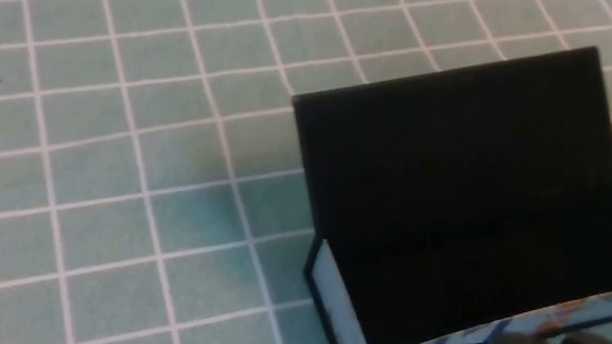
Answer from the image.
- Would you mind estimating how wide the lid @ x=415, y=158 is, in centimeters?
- That'd be about 7.5 cm.
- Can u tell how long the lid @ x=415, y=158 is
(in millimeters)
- I make the lid @ x=415, y=158 about 160 mm.
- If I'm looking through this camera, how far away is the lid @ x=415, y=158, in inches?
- 14.4 in or so.
